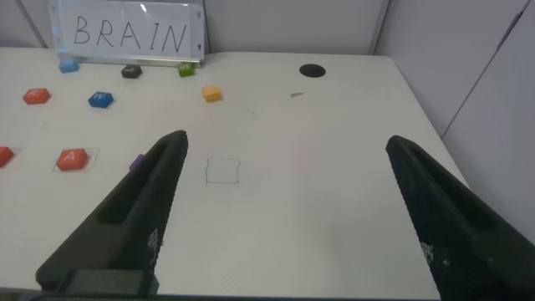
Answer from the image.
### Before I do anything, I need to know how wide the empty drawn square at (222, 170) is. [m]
0.047m.

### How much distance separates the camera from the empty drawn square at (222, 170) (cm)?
40.3cm.

